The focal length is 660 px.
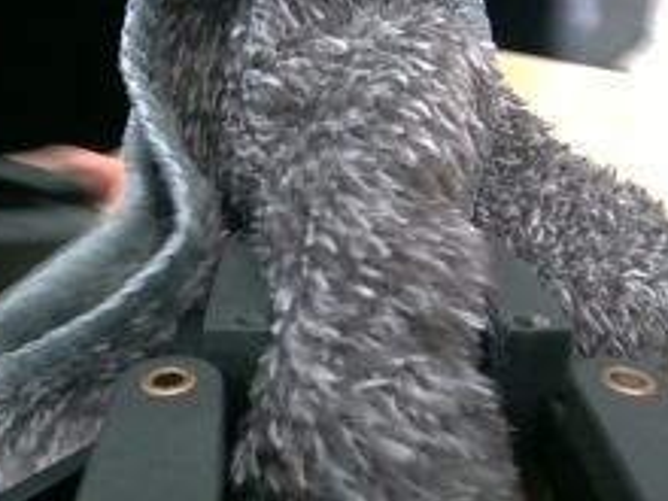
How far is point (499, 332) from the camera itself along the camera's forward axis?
7.8 centimetres

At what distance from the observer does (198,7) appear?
13.1 centimetres

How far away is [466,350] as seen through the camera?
7.9cm

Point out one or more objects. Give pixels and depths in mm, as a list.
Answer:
- bunched grey fluffy cloth [353, 177]: 88 mm

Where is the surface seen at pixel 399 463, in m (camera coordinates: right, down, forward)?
(0.007, 0.022, 0.071)

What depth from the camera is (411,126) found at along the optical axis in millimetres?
93

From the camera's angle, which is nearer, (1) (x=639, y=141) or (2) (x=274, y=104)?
(2) (x=274, y=104)

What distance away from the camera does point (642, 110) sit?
0.483m

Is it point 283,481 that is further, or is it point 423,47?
point 423,47

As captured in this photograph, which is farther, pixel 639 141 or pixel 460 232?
pixel 639 141

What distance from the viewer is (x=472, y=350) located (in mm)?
79

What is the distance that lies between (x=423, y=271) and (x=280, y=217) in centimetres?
2.2

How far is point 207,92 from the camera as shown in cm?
12.5

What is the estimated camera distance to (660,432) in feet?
0.214

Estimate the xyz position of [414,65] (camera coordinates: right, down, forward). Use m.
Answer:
(0.013, -0.029, 0.104)

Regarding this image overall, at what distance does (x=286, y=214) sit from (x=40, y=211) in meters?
0.118

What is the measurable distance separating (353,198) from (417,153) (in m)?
0.012

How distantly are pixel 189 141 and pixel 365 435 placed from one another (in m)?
0.073
